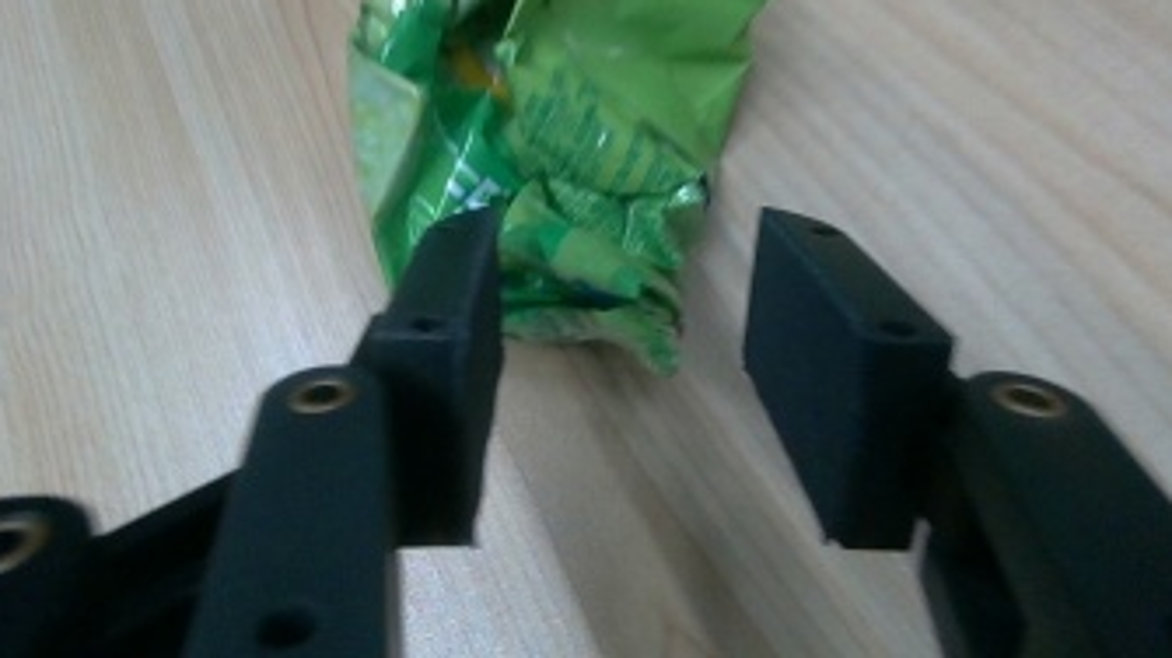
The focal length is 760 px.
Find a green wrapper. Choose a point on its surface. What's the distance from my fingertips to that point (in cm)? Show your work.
Where the fingertips would meet: pixel (611, 281), depth ≈ 11.2 cm
Green wrapper: pixel (551, 36), depth ≈ 13.9 cm
Ahead = object depth − fingertip depth = 13.9 − 11.2 = 2.7 cm
Right of the fingertips ≈ -0.9 cm
Down from the fingertips ≈ -4.3 cm
Total distance = √(ahead² + right² + down²) = √(2.7² + (-0.9)² + (-4.3)²) = 5.2 cm
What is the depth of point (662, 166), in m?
0.143
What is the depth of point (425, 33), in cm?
13.2
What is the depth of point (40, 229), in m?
0.189
